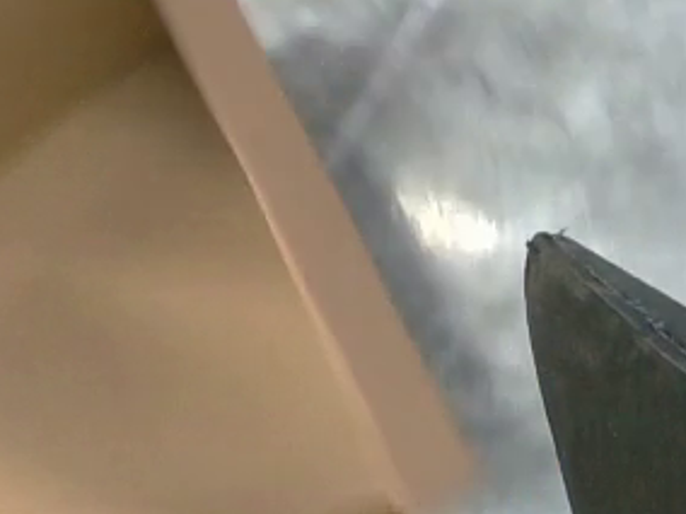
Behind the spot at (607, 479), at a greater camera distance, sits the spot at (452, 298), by 208 mm.
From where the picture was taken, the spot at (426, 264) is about 332 mm away.
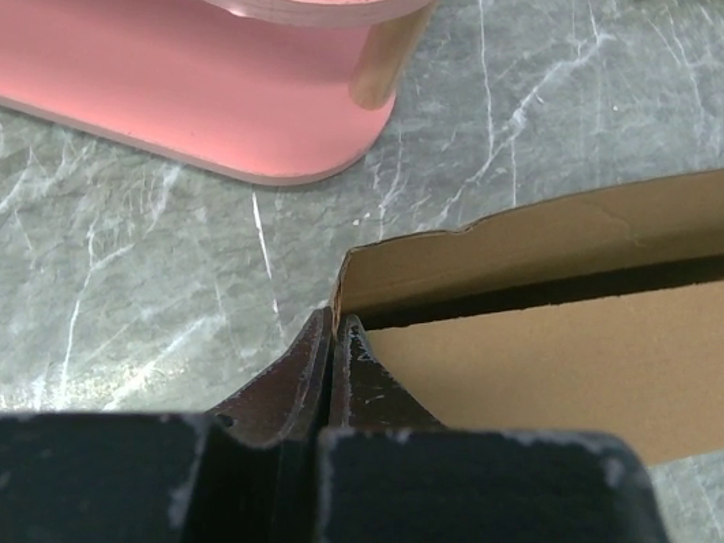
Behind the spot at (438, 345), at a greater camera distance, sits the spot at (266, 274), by 183 mm.
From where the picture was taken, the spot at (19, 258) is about 332 mm away.
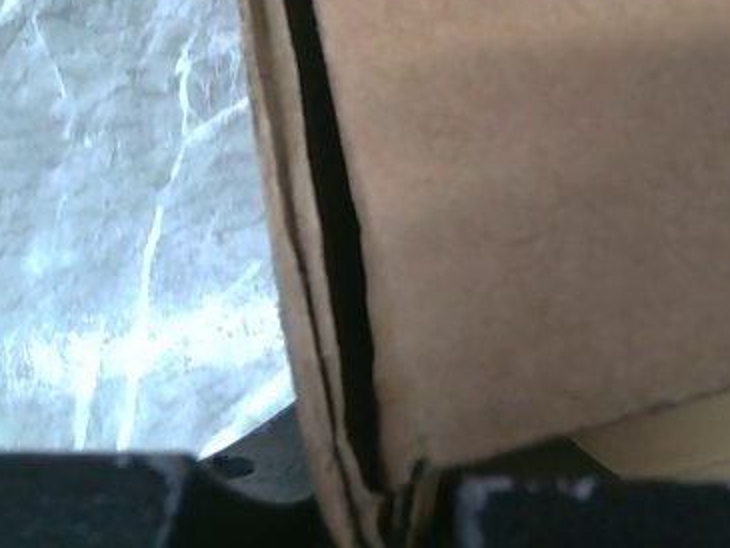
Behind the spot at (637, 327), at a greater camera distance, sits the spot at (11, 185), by 178 mm.
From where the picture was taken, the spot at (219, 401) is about 230 mm away.
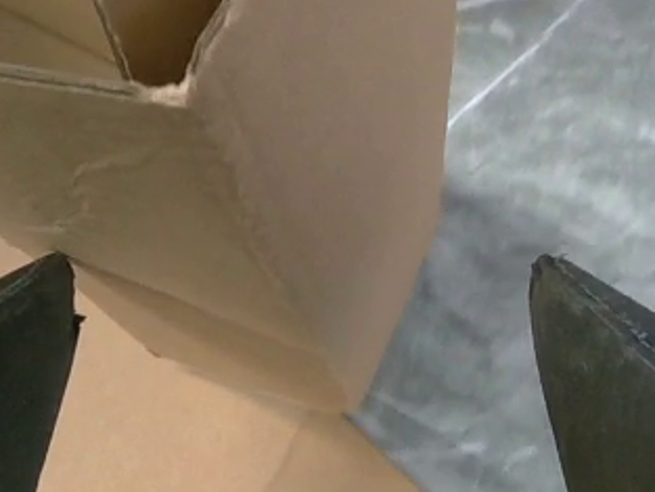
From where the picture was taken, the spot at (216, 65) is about 80 mm away.
